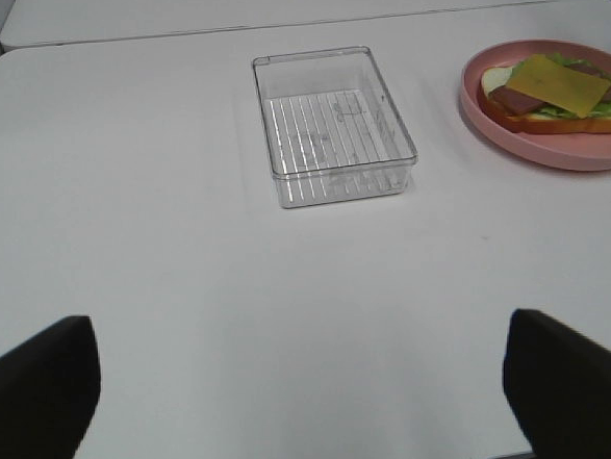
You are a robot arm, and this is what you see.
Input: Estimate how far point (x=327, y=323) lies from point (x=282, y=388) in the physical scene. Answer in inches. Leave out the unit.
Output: 2.5
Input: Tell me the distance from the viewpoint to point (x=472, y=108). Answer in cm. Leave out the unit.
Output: 54.4
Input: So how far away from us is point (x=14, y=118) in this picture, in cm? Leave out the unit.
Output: 57.1
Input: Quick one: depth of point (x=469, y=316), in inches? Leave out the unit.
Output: 16.2
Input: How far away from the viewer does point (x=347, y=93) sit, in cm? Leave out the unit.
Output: 60.0
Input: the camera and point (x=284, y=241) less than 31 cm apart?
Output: No
